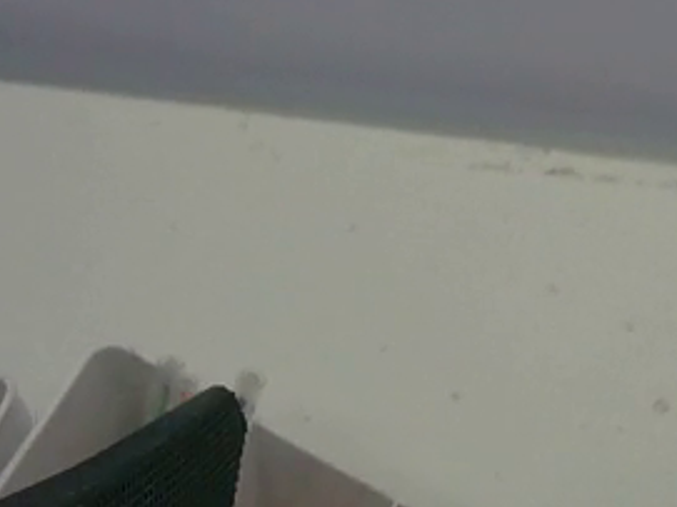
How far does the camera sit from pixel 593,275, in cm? 48.9 centimetres
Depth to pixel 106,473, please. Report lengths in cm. 11.7 centimetres
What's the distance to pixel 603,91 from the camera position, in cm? 54.8 centimetres
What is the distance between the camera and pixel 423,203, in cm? 52.0 centimetres
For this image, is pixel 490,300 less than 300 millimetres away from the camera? no
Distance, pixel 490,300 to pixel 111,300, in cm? 17.9 centimetres
